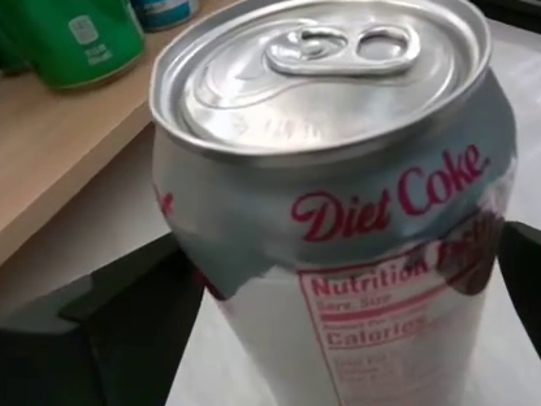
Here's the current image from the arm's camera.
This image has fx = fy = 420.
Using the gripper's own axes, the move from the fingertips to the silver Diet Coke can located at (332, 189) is 0.8 centimeters to the left, 3.2 centimeters up and 3.9 centimeters back.
